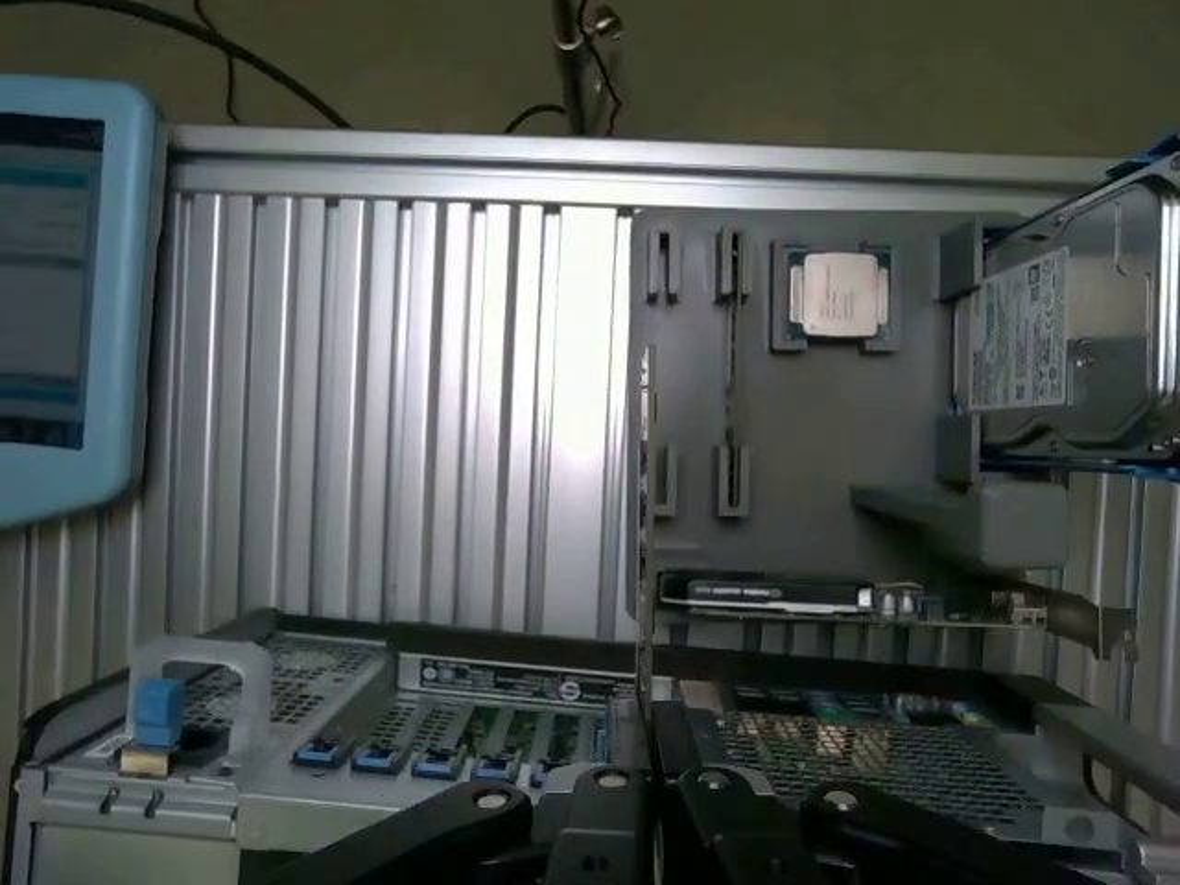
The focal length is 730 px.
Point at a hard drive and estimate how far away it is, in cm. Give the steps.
Position in the image: (1066, 327)
Edge pixels: (1067, 203), (1067, 463)
Apparent size = 463 - 203 = 260 px
Physical size ~ 10.3 cm
Depth = focal length * physical size / apparent size = 730 * 10.3 / 260 = 28.9 cm
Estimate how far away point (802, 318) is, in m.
0.364
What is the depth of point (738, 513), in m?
0.358
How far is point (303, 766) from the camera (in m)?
0.244
